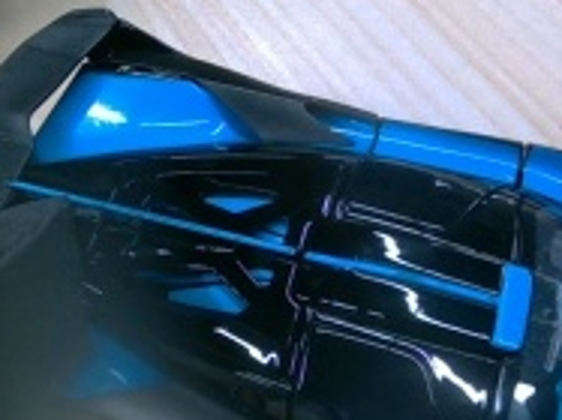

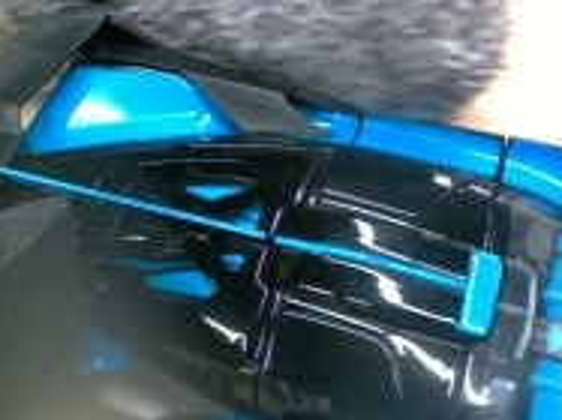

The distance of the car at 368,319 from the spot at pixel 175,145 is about 3.9 cm.
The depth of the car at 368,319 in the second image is 7.9 cm.
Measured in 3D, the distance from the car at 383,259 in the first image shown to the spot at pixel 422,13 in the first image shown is 8.0 cm.
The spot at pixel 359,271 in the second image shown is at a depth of 8.0 cm.
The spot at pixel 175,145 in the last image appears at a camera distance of 9.7 cm.
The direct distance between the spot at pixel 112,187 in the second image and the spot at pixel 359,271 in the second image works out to 3.8 cm.
